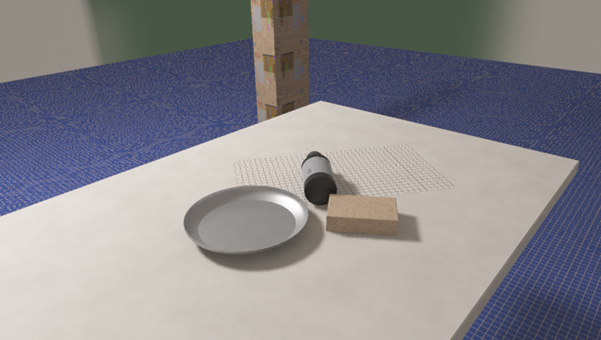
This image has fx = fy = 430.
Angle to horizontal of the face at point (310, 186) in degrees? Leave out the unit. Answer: 89
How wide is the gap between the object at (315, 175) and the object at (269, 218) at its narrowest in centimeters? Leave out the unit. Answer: 1.1
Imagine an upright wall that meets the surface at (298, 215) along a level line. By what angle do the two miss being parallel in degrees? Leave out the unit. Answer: 61
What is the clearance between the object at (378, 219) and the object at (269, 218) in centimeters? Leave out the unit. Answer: 2.6
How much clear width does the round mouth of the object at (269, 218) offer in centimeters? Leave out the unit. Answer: 17.9
